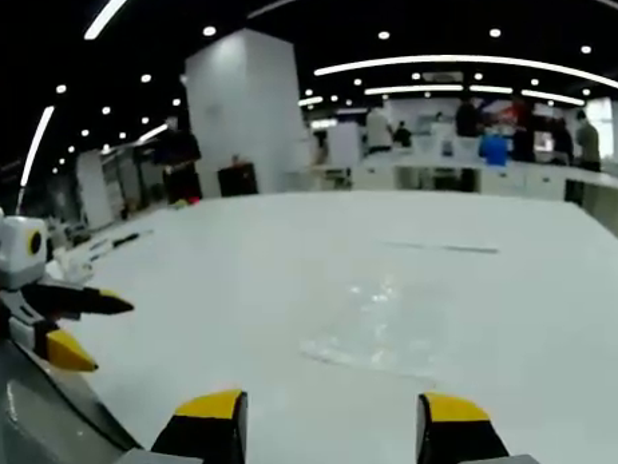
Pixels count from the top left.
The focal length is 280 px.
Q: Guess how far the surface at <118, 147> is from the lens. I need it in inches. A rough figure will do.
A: That's 157 in.
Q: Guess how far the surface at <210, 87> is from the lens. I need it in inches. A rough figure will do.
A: That's 97 in.
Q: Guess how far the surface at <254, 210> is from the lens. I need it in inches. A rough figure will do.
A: That's 42 in.
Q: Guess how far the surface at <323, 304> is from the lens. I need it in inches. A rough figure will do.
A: That's 16 in.
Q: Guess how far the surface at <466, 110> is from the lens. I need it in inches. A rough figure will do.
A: That's 108 in.
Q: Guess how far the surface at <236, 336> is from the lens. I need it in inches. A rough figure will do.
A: That's 14 in.
